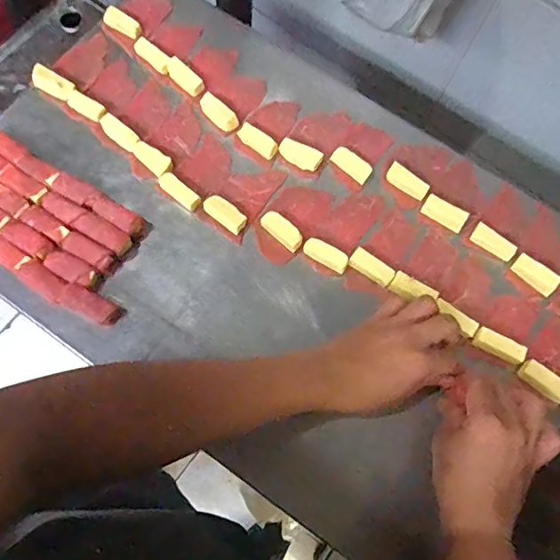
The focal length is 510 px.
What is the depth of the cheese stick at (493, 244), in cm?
55.1
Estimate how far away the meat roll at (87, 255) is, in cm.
51.8
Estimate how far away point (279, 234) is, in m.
0.540
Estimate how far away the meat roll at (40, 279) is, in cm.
50.4
